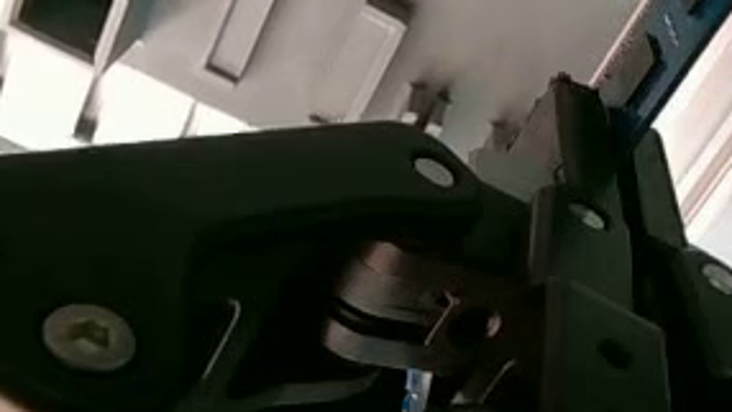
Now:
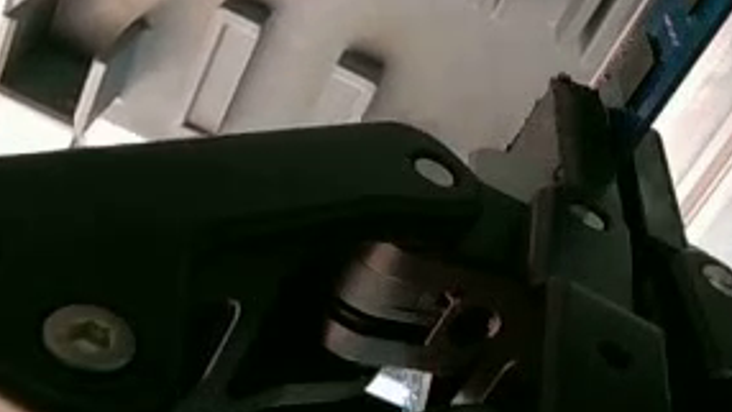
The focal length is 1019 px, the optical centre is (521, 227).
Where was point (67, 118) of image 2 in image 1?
[88, 57]
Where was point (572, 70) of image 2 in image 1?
[607, 11]
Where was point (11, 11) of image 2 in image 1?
out of view
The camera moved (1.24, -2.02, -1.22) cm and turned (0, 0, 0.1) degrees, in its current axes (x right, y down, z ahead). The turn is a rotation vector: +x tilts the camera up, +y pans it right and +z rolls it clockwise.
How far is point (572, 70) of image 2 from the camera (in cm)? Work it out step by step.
In image 1: (607, 11)
Lens distortion: small
Corrected for the turn = (607, 11) rotated by (0, 0, -0.1) degrees = (607, 11)
Shift in y = 11 - 70 = -59 px
Pixels from centre = 11 - 227 = -216 px
Depth = (focal length * move down - pixels from centre * move ahead) / shift = (1019 * (-2.02) - (-216) * (-1.22)) / (-59) = (-2058.38 - 263.52) / (-59) = -2321.9 / (-59) = 39.4 cm
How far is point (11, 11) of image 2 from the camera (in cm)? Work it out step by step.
In image 1: out of view, so can't triangulate
Estimated depth ~ 35.0 cm
